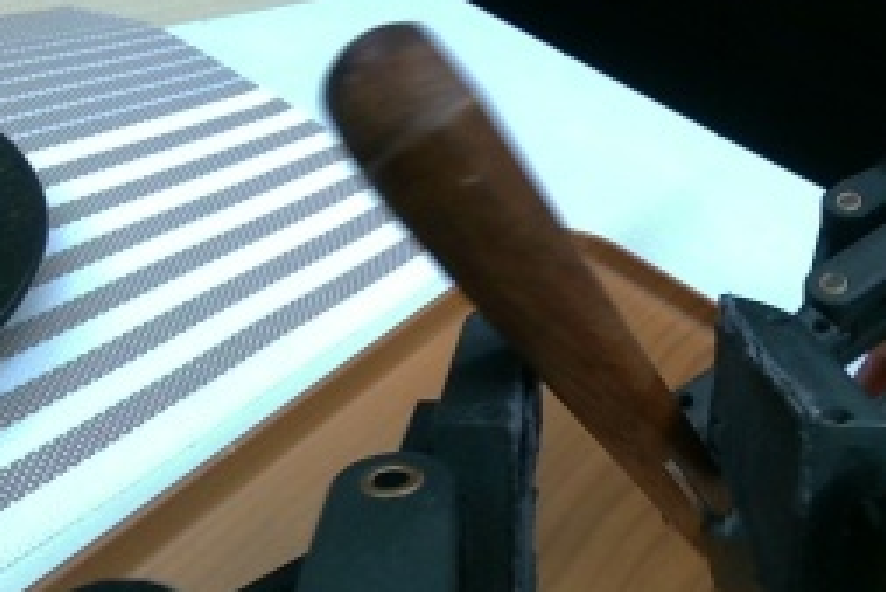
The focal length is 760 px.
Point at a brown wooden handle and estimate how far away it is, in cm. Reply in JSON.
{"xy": [421, 138], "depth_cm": 5.6}
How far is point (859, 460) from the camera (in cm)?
7.5
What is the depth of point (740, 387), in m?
0.094
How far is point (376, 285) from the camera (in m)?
0.294
